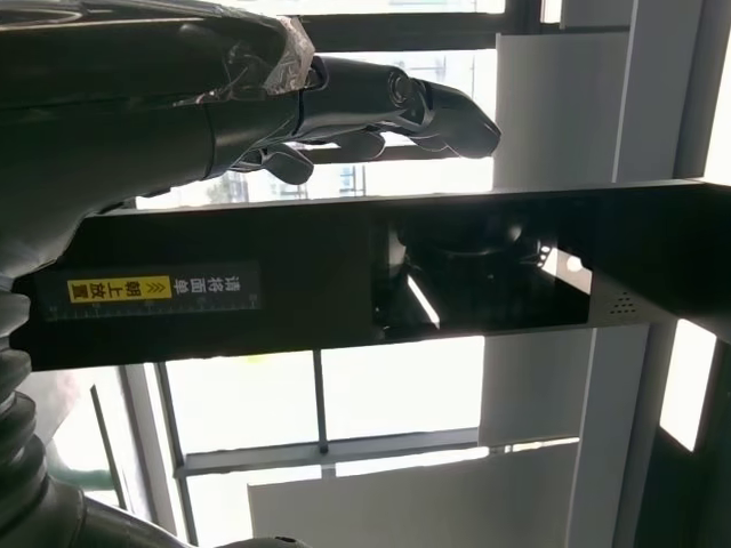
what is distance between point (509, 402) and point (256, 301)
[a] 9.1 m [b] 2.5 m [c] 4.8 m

[b]

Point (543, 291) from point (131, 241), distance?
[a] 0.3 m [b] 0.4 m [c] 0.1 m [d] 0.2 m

[b]

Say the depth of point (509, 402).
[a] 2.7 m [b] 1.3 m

[a]

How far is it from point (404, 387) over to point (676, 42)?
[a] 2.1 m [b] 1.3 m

[a]

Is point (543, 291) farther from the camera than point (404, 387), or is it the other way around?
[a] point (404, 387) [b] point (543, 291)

[a]

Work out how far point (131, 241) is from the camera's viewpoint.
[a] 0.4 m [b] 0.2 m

[a]

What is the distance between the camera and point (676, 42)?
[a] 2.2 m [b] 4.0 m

[a]

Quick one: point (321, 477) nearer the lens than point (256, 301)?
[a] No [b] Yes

[a]

